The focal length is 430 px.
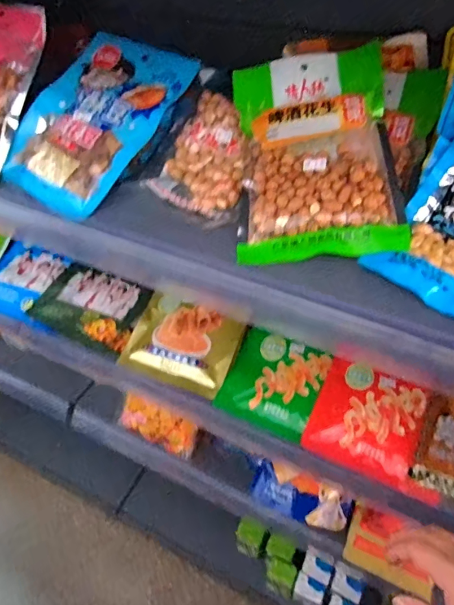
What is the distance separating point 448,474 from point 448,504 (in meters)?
0.031

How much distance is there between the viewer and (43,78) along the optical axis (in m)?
0.613

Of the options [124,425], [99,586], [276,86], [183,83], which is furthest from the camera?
[99,586]

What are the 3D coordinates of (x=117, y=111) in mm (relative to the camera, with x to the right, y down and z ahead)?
(-126, -222, 490)

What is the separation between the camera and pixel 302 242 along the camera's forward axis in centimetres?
39.1

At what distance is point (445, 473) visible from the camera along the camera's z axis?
1.620 ft

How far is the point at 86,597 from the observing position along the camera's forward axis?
1.279 meters

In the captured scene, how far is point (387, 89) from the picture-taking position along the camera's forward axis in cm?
44.8

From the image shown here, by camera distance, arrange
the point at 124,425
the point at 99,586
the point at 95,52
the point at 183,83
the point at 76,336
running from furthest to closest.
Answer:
the point at 99,586, the point at 124,425, the point at 76,336, the point at 95,52, the point at 183,83

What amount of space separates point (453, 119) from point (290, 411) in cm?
39.5

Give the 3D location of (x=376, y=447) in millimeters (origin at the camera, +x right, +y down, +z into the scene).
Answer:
(184, 176, 534)

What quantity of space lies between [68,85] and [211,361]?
0.412 metres

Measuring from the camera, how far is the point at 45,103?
1.731 feet

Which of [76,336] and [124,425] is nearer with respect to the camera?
[76,336]

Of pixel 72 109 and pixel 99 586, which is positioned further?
pixel 99 586

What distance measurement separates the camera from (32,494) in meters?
1.416

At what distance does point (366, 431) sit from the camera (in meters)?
0.542

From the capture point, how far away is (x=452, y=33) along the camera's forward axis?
402 millimetres

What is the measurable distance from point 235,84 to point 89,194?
7.92 inches

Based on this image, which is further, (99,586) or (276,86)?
(99,586)

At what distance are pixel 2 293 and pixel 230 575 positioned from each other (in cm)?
91.6

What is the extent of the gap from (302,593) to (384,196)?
3.215 ft

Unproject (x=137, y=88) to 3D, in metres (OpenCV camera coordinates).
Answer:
(-0.105, -0.253, 0.496)
